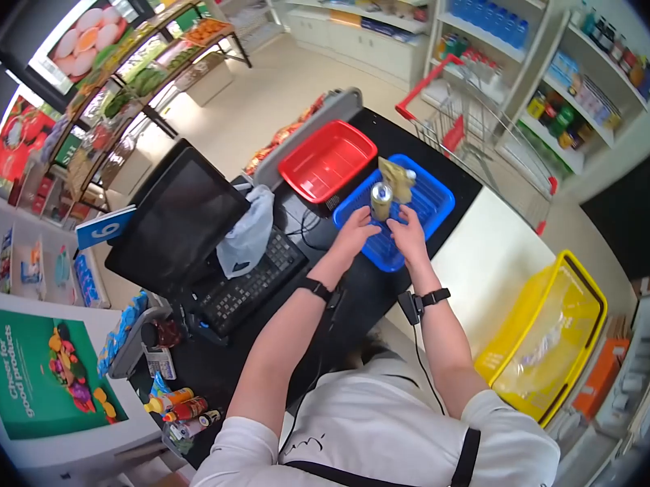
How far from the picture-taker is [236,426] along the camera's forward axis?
250 mm

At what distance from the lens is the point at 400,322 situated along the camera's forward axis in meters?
0.661

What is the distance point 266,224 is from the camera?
74.7 centimetres

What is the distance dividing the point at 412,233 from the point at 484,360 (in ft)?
1.355

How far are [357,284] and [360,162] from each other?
15.47 inches

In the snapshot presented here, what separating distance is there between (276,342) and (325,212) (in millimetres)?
562

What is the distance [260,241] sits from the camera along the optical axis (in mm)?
746

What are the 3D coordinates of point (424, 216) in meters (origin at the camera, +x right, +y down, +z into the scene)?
(0.306, -0.082, 0.729)

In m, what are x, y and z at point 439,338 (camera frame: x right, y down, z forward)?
(0.210, 0.176, 0.405)

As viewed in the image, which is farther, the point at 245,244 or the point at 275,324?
the point at 245,244

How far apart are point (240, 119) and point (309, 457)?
2115 mm

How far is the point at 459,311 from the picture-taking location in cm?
62.6

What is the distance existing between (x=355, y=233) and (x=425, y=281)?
173 millimetres

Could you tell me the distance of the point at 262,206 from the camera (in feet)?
2.463

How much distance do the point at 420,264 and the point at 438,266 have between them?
0.692 feet

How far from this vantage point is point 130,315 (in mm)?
629

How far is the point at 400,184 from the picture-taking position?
2.129 ft

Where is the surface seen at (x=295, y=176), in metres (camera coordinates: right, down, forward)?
(-0.101, -0.232, 0.850)

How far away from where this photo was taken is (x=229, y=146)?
185.1 cm
